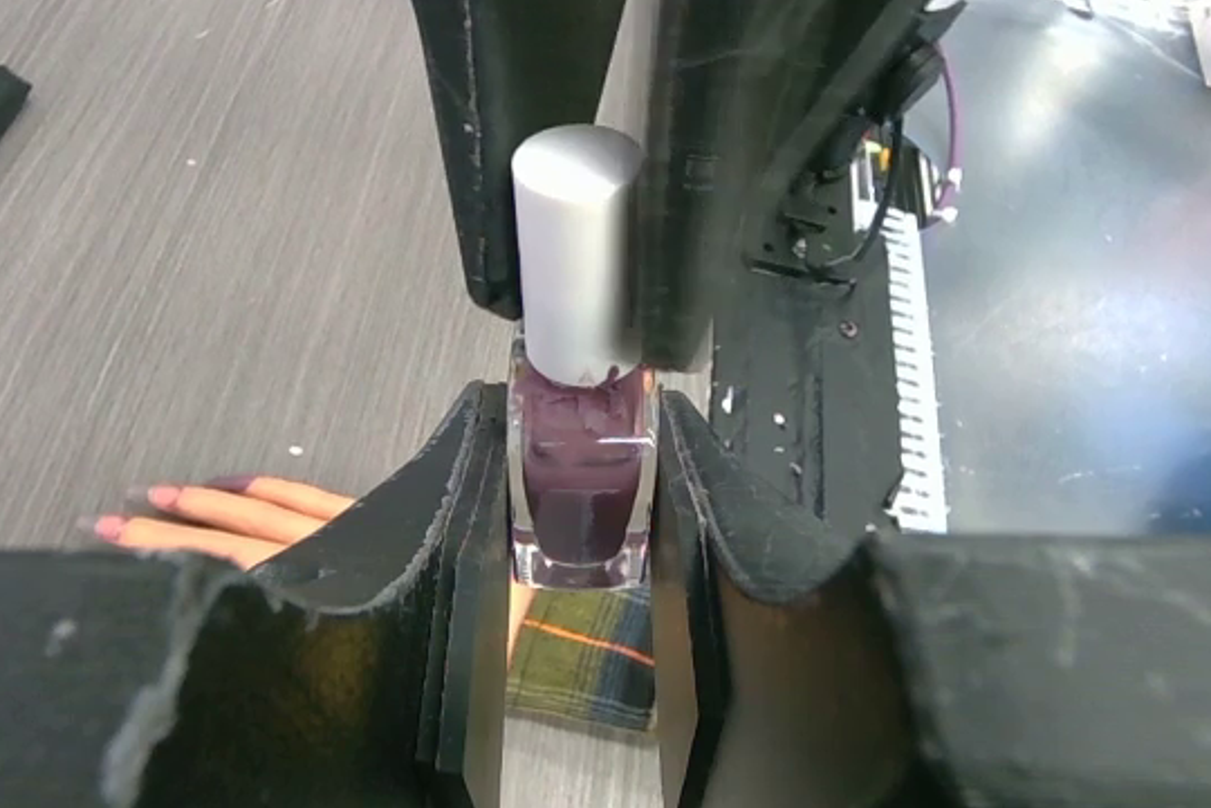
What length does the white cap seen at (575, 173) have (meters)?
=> 0.033
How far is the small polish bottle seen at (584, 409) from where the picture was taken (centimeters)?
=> 11.5
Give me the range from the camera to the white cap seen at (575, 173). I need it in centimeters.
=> 9.8
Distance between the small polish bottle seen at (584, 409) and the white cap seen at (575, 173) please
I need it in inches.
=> 1.3
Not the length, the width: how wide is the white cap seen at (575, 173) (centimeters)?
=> 1.3
